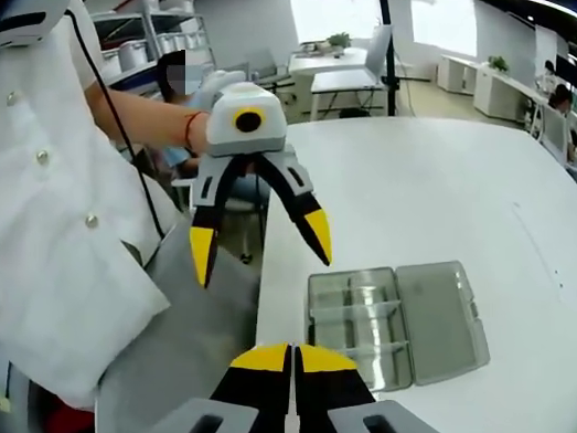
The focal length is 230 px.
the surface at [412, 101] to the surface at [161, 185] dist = 3393 millimeters
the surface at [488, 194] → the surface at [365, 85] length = 545 millimeters
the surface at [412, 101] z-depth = 2811 millimeters
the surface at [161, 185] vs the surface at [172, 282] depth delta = 844 millimeters
